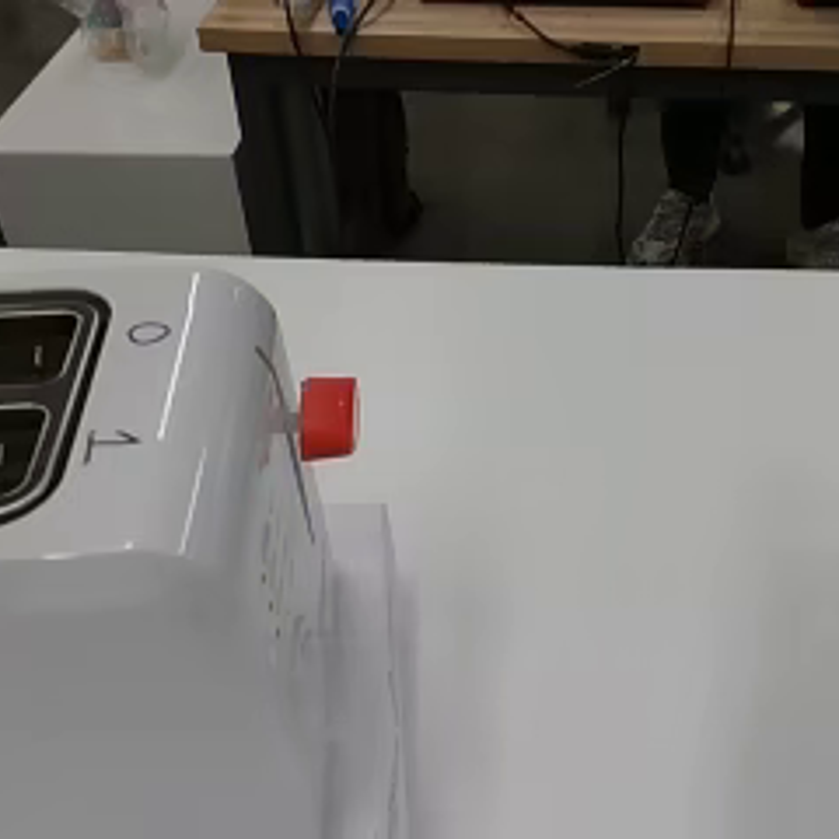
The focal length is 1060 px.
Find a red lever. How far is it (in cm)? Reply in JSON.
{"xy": [326, 410], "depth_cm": 37.2}
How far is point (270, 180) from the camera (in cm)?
150.3
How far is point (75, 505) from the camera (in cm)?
30.0
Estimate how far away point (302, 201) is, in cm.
155.6
